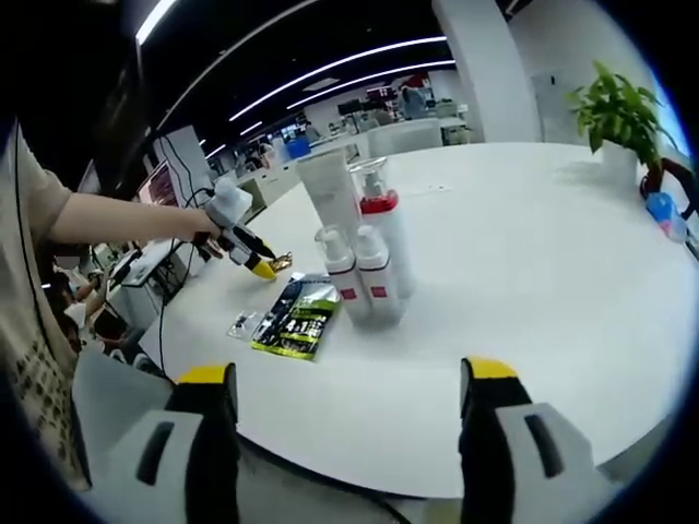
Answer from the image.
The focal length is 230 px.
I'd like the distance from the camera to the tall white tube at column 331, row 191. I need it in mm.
241
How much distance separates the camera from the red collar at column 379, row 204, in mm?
225
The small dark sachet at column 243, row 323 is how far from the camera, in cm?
34.4
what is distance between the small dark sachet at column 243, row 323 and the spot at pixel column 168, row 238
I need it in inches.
8.0
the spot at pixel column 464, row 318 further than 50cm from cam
No.
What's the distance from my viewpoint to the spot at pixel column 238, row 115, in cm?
406.1
